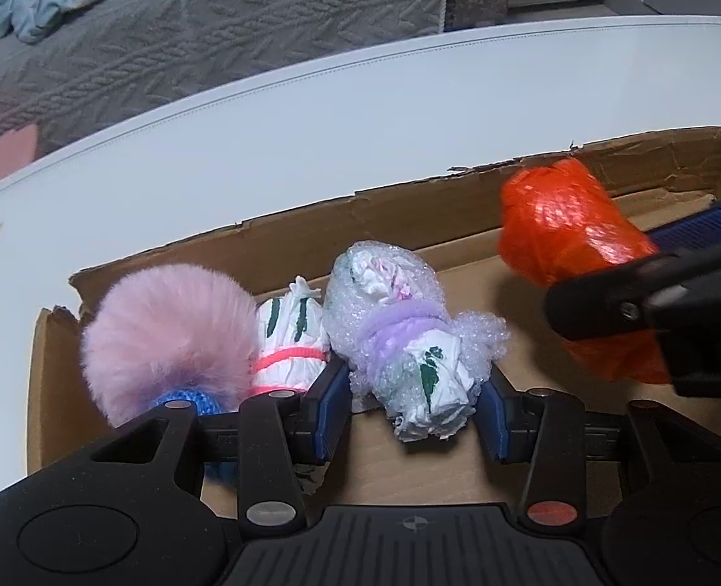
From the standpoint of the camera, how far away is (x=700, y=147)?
0.17m

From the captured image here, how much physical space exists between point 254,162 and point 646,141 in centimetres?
19.8

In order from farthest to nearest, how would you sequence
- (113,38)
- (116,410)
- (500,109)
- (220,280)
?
(113,38) → (500,109) → (220,280) → (116,410)

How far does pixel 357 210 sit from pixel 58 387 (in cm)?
12.4

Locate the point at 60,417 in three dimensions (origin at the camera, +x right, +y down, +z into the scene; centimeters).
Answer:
(-10.2, 4.3, 13.2)

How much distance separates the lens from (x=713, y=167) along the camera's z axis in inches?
7.15

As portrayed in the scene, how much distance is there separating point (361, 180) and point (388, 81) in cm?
9.2

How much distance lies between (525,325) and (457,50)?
0.728ft

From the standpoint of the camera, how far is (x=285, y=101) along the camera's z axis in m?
0.28

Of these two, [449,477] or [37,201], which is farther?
[37,201]

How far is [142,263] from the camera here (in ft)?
0.51

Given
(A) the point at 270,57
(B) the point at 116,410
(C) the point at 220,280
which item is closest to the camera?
(B) the point at 116,410

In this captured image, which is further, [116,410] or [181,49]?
[181,49]

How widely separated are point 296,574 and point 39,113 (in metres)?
1.03

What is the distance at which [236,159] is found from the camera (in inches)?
9.92

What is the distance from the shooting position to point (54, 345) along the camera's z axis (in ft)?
0.47

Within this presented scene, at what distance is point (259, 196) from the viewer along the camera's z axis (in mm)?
234

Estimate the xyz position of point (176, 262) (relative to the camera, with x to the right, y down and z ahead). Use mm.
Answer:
(-66, -10, 160)

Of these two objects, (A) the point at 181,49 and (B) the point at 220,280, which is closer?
(B) the point at 220,280

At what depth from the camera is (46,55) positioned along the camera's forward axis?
673mm

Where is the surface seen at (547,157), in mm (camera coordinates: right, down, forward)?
(71, -52, 165)

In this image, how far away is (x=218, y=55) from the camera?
0.82 meters

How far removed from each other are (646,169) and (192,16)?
85.9 cm
